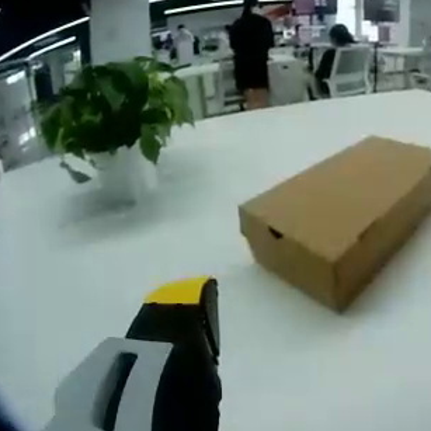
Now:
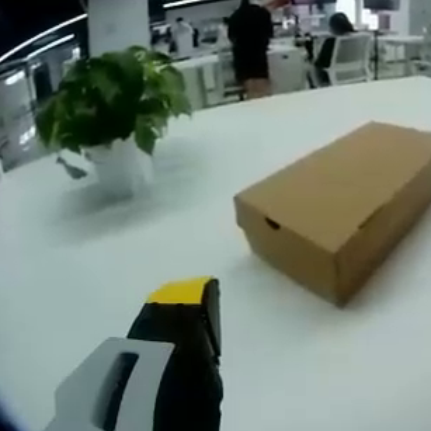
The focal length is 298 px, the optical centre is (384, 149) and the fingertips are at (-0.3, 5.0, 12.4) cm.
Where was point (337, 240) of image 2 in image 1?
[337, 250]
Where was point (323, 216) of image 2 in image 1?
[323, 226]
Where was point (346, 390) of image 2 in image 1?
[344, 391]
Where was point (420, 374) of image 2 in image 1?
[416, 376]
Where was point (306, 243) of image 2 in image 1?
[307, 252]
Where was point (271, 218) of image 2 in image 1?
[275, 228]
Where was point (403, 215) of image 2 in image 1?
[401, 226]
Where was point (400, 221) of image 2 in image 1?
[398, 231]
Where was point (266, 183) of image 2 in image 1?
[269, 194]
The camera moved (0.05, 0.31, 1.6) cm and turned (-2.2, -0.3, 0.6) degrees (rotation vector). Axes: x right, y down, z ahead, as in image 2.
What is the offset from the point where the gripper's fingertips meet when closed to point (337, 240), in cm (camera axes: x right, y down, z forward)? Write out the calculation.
Match in image 1: (337, 250)
Lens distortion: small
With the camera's turn undone = (337, 250) rotated by (2.2, 0.3, -0.6) degrees = (340, 238)
Disparity in x = 340 - 337 = 3 px, too small to triangulate
Estimated depth ~ 25.4 cm
Right of the camera ~ -4.2 cm
Down from the camera ~ 8.2 cm
Offset = (right, down, depth) - fingertips = (-4.2, 8.2, 25.4) - (-0.3, 5.0, 12.4) = (-3.9, 3.2, 13.0) cm
Would the fingertips close on that exact spot? no
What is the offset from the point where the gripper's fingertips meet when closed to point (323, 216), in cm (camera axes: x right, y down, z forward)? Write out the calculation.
Match in image 1: (323, 226)
Lens distortion: small
With the camera's turn undone = (323, 226) rotated by (2.2, 0.3, -0.6) degrees = (326, 214)
Disparity in x = 326 - 323 = 3 px, too small to triangulate
Estimated depth ~ 28.4 cm
Right of the camera ~ -6.0 cm
Down from the camera ~ 6.7 cm
Offset = (right, down, depth) - fingertips = (-6.0, 6.7, 28.4) - (-0.3, 5.0, 12.4) = (-5.7, 1.7, 16.0) cm
Would the fingertips close on that exact spot? no
